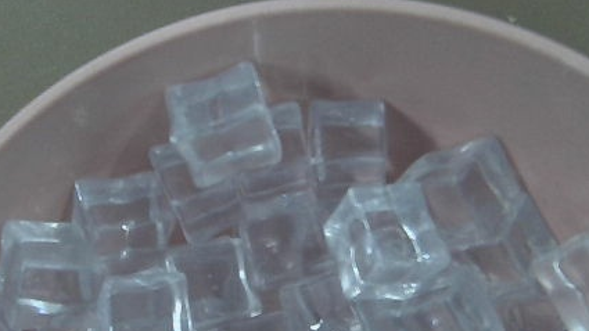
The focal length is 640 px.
<question>Is the round pink bowl at pixel (459, 75) found to the left or right of the ice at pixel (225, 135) in this wrist-cam image?</question>
<answer>right</answer>
<question>Is the ice slimmer than 0.01 meters? (yes/no)</question>
<answer>no</answer>
<question>In screen terms, is the ice up or down from the round pink bowl at pixel (459, 75)?</question>
<answer>down</answer>
